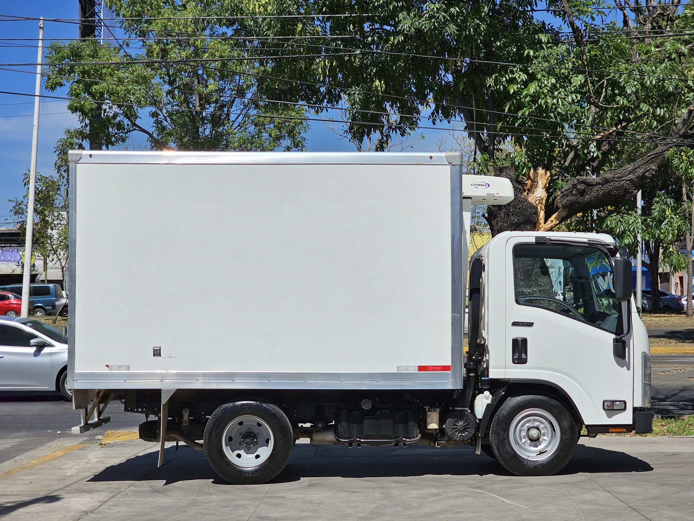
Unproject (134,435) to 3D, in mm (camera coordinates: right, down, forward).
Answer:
(-3014, 2487, 9430)

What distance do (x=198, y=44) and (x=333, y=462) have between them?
17132 mm

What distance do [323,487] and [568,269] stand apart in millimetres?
3365

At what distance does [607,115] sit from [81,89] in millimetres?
15676

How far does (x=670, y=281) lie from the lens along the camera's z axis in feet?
190

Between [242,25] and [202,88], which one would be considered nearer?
[242,25]

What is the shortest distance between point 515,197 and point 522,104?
4.83ft

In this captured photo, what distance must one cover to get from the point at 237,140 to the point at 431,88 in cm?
1119

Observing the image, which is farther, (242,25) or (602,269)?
(242,25)

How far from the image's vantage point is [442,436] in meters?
6.87

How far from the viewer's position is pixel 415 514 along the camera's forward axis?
5.60m

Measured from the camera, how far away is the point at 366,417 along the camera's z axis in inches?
267

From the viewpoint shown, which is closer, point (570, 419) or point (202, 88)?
point (570, 419)

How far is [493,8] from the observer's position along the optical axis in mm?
10945

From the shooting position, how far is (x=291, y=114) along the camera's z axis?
20.6 m

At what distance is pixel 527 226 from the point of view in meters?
9.54

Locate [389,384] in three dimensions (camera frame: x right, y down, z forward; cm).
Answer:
(41, 120, 645)

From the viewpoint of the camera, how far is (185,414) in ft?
22.3

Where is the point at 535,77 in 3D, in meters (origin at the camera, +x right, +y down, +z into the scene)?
(2.87, -2.79, 10.12)

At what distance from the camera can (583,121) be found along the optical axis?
9.76 metres

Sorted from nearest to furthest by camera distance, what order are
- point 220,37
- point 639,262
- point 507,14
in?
point 507,14 < point 220,37 < point 639,262

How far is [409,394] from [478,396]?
0.71 meters

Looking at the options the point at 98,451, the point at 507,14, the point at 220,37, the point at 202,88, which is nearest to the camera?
the point at 98,451
